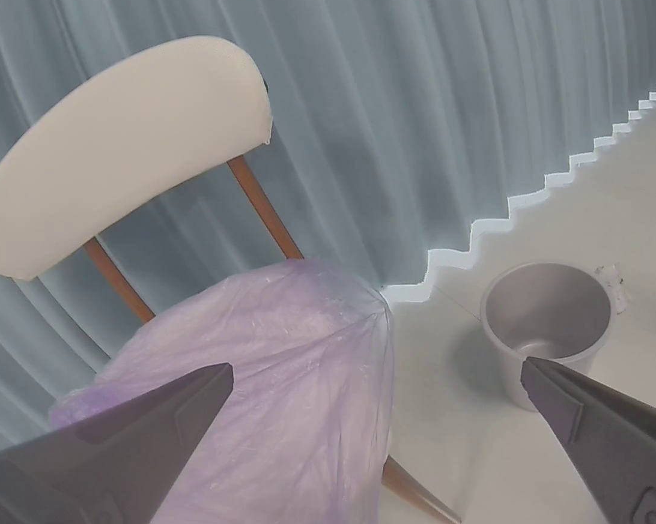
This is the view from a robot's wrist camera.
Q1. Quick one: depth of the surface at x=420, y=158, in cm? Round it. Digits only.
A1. 78

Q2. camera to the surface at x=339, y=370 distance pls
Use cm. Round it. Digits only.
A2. 25

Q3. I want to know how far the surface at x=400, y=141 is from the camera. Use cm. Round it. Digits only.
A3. 78

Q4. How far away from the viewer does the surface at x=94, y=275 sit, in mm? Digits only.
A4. 586

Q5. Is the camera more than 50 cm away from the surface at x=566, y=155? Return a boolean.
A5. True

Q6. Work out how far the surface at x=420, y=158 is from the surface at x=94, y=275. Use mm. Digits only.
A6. 835

